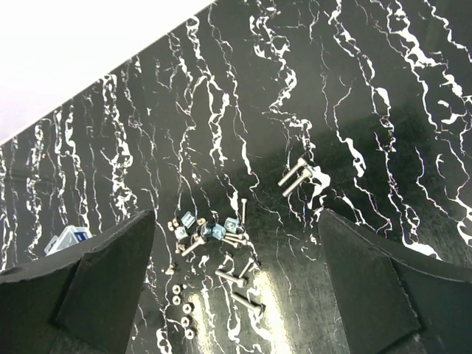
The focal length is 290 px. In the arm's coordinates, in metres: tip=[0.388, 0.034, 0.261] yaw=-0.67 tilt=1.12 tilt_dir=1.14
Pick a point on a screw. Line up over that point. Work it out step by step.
Screw: at (258, 309)
Spot straight below the gripper: (323, 228)
Gap right in the picture ≈ -0.091 m
Gap up in the picture ≈ -0.106 m
Picture right, in the arm's axes = (cos(yaw), sin(yaw)) = (cos(-0.67), sin(-0.67)) = (0.784, -0.621)
Picture up, in the arm's axes = (-sin(yaw), cos(yaw)) = (0.621, 0.784)
Move = gap right × picture right + gap up × picture up = -0.091 × (0.784, -0.621) + (-0.106) × (0.621, 0.784) = (-0.137, -0.027) m
Goal = tip + move = (0.388, 0.034) + (-0.137, -0.027) = (0.251, 0.007) m
Distance to move = √((-0.137)² + (-0.027)²) = 0.140 m
Lined up before the move (within 0.02 m)? 0.140 ≥ 0.02, so no
